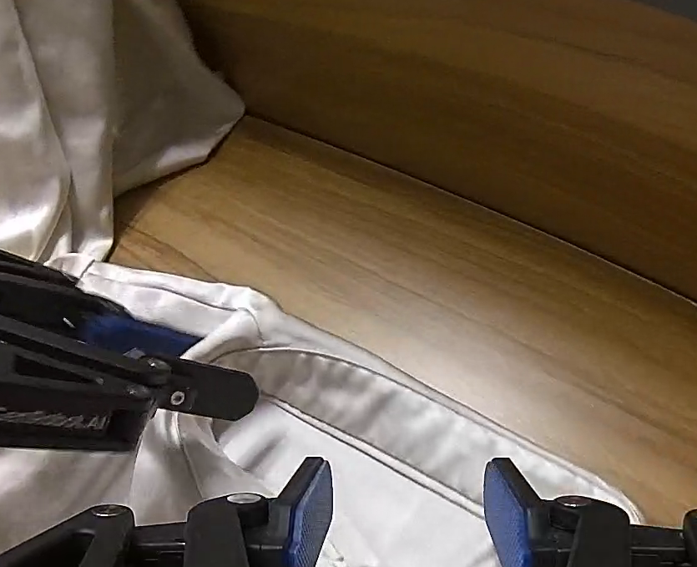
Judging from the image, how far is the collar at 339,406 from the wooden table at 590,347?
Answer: Looks like 9.9 cm.
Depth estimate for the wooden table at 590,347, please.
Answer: Estimated at 22.7 cm.
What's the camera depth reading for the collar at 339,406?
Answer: Roughly 23.6 cm from the viewpoint.
